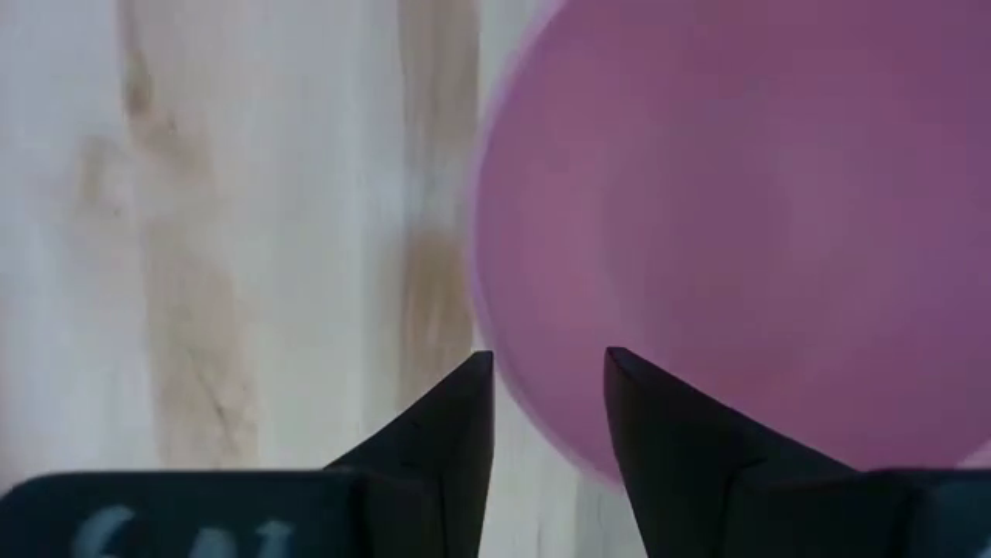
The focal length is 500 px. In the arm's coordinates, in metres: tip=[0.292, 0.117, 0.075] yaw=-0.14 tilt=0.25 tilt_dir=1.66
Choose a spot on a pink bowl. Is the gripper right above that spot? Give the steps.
Pink bowl: at (731, 208)
Spot straight below the gripper: (540, 310)
Error right in the image ≈ 0.068 m
Error up in the image ≈ 0.038 m
Image right, in the arm's axes = (cos(yaw), sin(yaw)) = (cos(-0.14), sin(-0.14)) = (0.990, -0.140)
Image up, in the arm's axes = (-sin(yaw), cos(yaw)) = (0.140, 0.990)
Move = error right * image right + error up * image up = 0.068 * (0.990, -0.140) + 0.038 * (0.140, 0.990) = (0.073, 0.028) m
Goal = tip + move = (0.292, 0.117) + (0.073, 0.028) = (0.365, 0.145) m
Distance to move = sqrt(0.073^2 + 0.028^2) = 0.078 m
Lined up (within 0.02 m)? 0.078 >= 0.02, so no
